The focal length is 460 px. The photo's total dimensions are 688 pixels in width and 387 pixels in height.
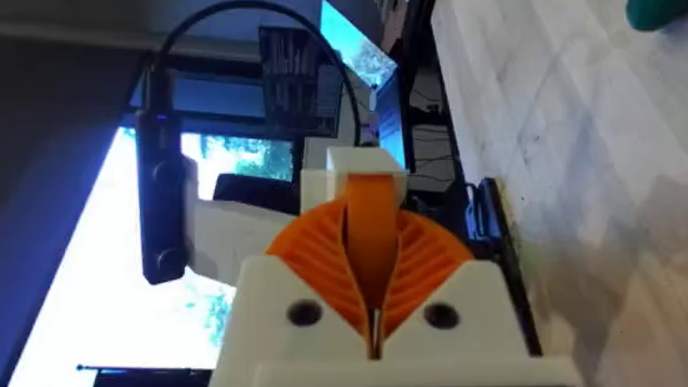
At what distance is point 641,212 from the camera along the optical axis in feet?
0.886

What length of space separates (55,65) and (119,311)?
1.845 metres

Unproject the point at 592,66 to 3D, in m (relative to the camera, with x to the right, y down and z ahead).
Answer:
(0.184, -0.094, 0.330)

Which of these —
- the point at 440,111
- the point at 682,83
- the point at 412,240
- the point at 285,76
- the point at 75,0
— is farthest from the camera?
the point at 75,0

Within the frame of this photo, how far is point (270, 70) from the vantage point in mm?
2041

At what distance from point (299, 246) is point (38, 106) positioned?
3.449 metres

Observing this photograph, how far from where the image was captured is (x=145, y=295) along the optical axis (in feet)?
8.169

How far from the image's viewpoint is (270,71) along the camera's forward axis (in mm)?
2046

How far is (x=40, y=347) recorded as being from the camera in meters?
2.247

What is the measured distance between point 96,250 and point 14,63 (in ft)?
5.076

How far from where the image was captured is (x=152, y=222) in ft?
1.026

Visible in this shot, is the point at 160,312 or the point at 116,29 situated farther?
the point at 116,29

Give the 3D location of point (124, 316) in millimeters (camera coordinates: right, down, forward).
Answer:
(-1135, 637, 2411)

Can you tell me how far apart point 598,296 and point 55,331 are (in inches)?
103.27

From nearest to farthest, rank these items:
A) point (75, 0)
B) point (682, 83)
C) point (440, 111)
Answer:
point (682, 83)
point (440, 111)
point (75, 0)

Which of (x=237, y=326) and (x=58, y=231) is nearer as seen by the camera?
(x=237, y=326)

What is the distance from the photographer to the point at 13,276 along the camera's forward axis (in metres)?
2.355

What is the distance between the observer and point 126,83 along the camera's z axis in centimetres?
321.5

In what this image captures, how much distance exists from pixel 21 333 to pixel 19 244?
50.0cm

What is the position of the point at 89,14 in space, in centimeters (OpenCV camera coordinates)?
(-171.8, -121.3, 312.4)

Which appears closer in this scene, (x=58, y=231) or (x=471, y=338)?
(x=471, y=338)

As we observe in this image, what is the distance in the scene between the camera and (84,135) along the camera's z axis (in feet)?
9.537

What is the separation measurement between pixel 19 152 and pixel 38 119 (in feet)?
0.898
